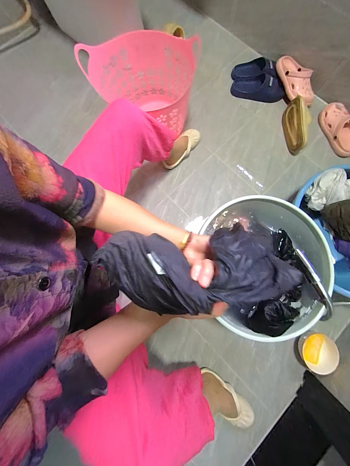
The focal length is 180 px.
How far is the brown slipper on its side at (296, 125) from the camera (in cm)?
87.6
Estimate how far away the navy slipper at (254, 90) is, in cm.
94.2
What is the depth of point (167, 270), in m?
0.236
